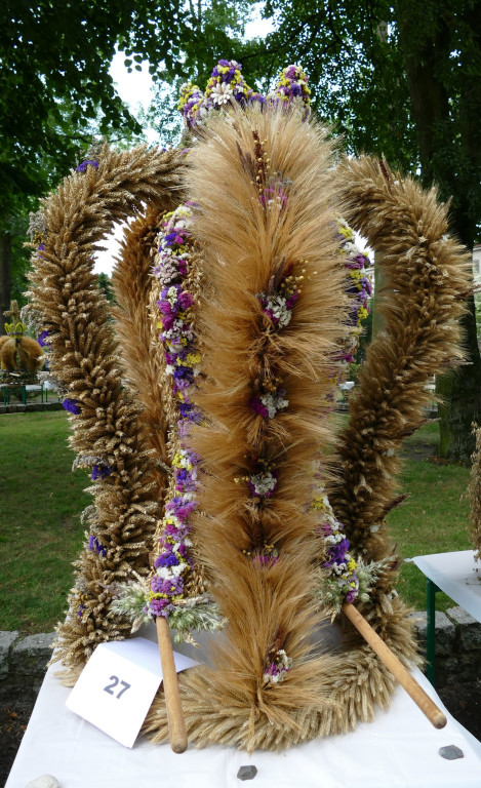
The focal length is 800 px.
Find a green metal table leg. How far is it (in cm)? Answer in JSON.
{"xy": [431, 632], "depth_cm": 233.6}
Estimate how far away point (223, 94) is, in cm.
161.6
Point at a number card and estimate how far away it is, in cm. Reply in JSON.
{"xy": [120, 686], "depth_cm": 147.1}
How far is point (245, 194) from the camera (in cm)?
134.3
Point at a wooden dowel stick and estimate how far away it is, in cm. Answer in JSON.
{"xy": [171, 687], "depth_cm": 132.5}
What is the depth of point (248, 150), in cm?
136.0
